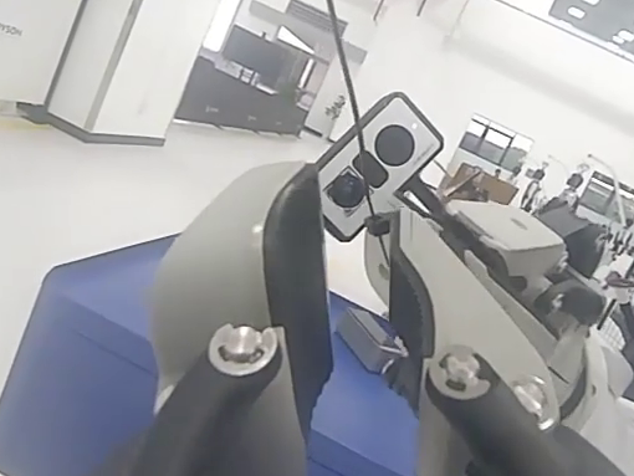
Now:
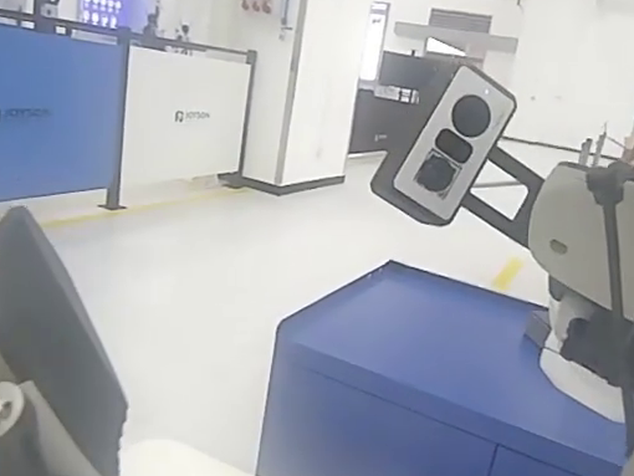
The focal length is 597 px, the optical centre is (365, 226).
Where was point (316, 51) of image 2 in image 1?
[161, 1]
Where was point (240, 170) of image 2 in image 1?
[46, 104]
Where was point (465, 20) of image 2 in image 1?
[321, 19]
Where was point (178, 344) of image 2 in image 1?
out of view
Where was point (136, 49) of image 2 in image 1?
out of view
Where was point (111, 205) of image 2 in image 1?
out of view
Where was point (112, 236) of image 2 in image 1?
out of view
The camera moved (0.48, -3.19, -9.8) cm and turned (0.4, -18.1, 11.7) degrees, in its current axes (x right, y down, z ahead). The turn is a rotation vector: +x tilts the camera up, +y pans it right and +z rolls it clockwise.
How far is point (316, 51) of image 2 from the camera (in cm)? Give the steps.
Same point in image 1: (161, 1)
Lens distortion: small
Corrected for the turn = (161, 1) rotated by (-0.4, 18.1, -11.7) degrees = (319, 44)
Parallax in y = 44 − 51 = -7 px, too small to triangulate
Depth by eye ≈ 454.7 cm
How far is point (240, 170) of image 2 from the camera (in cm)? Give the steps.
Same point in image 1: (46, 104)
Lens distortion: too large to triangulate
Depth by eye ≈ 483.8 cm
